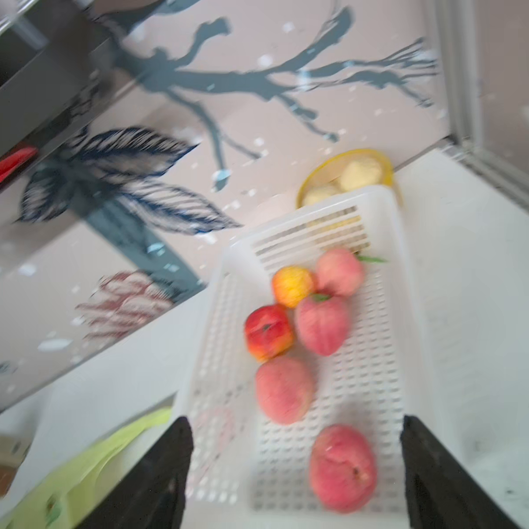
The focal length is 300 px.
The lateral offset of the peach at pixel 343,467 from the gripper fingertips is 4 cm to the right.
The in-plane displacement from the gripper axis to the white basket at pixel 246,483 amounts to 5 cm to the left and 27 cm down.
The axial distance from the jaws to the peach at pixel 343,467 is 9 cm.
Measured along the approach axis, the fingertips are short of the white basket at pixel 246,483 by 13 cm.
